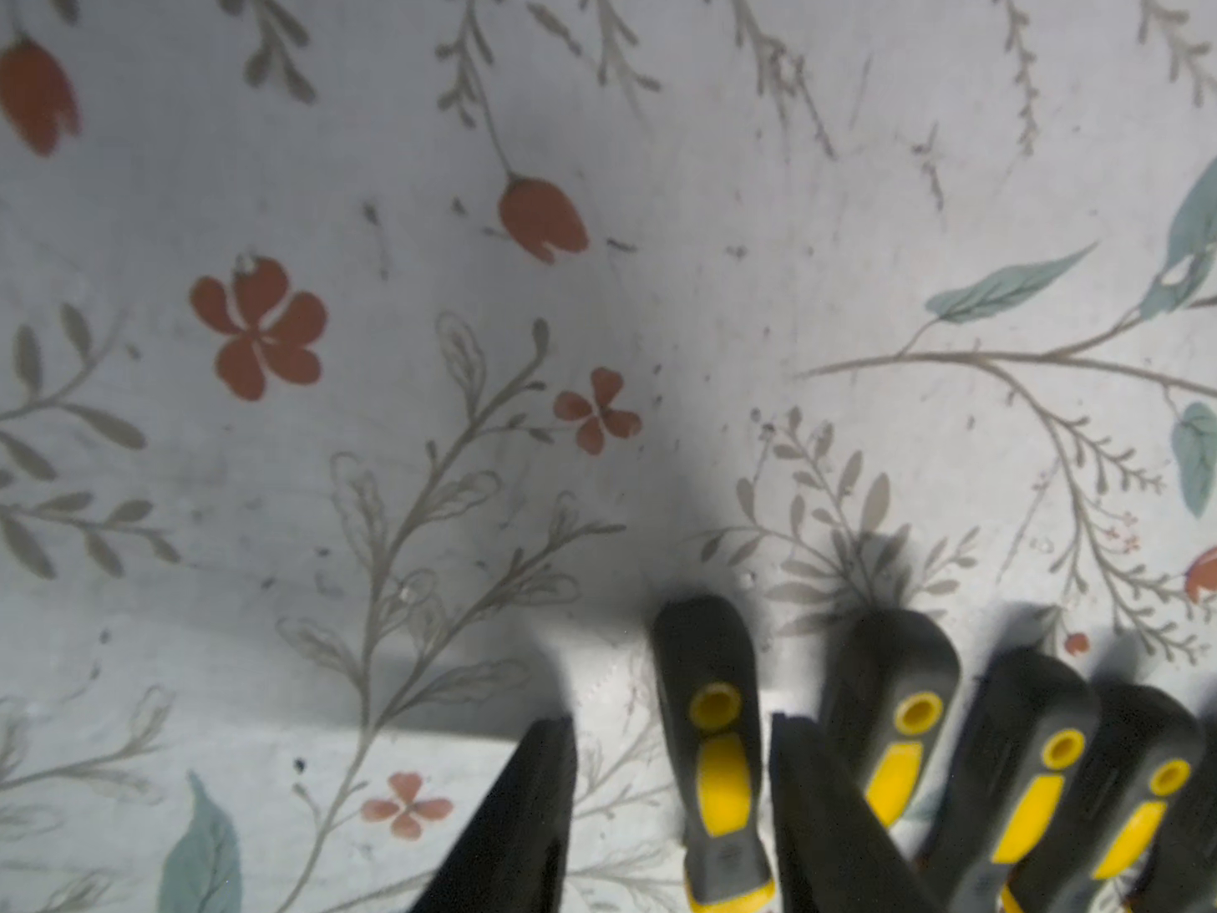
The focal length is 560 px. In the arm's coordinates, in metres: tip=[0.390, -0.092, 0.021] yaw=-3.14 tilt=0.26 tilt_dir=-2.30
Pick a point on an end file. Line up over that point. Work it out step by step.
End file: at (719, 760)
Spot straight below the gripper: (664, 746)
Gap right in the image ~ 0.006 m
Gap up in the image ~ 0.005 m, ignoring height (the point only appears below the landing spot because of the viewpoint)
Image right, in the arm's axes = (cos(yaw), sin(yaw)) = (cos(-3.14), sin(-3.14)) = (-1.000, -0.002)
Image up, in the arm's axes = (-sin(yaw), cos(yaw)) = (0.002, -1.000)
Move = gap right * image right + gap up * image up = 0.006 * (-1.000, -0.002) + 0.005 * (0.002, -1.000) = (-0.006, -0.005) m
New position = tip + move = (0.390, -0.092) + (-0.006, -0.005) = (0.384, -0.097) m
Distance to move = sqrt((-0.006)**2 + (-0.005)**2) = 0.008 m
Lined up before the move (within 0.02 m)? 0.008 < 0.02, so yes
